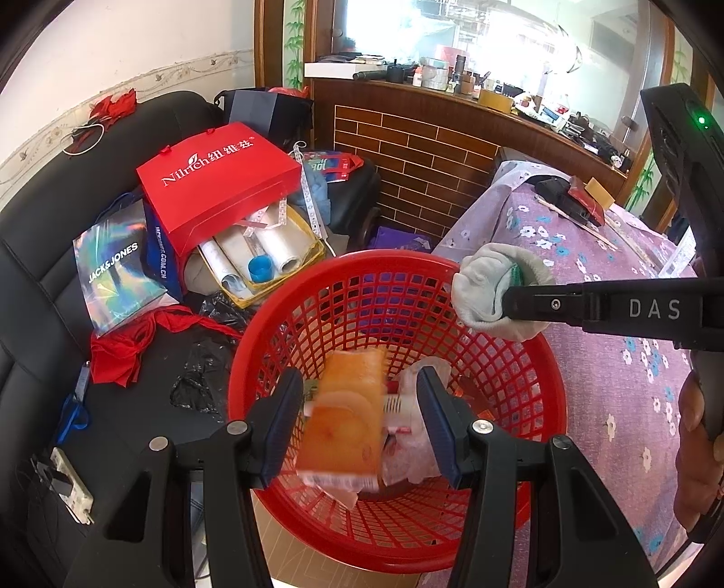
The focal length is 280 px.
Based on this photo, what's the distance between the spot at pixel (466,112) and the spot at pixel (540,225) in inches? No need to be exact.
Answer:
Roughly 23 inches
Is the spot at pixel (126,360) less than 42 inches away from where the picture was taken? Reply YES or NO.
Answer:
YES
how far past the spot at pixel (299,358) is the spot at pixel (594,272), depth-wise
(Unit: inches) No need to be exact.
Answer:
Roughly 3 inches
Of the spot at pixel (340,220) and the spot at pixel (526,461), which sits deeper in the scene?
Answer:
The spot at pixel (340,220)
